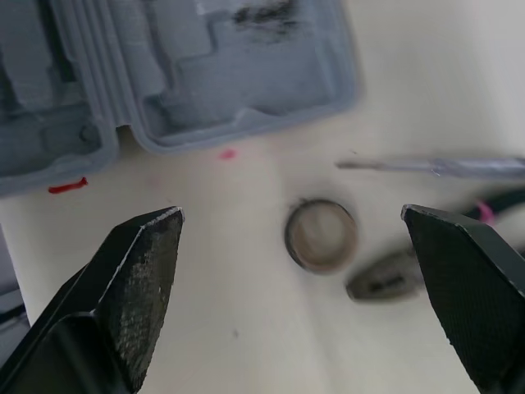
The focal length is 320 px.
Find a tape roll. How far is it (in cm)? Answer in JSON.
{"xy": [321, 235], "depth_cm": 17.8}
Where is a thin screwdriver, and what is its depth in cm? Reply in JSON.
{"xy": [443, 167], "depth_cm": 18.9}
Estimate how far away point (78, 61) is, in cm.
14.6
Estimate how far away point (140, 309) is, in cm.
6.8
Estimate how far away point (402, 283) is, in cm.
17.5
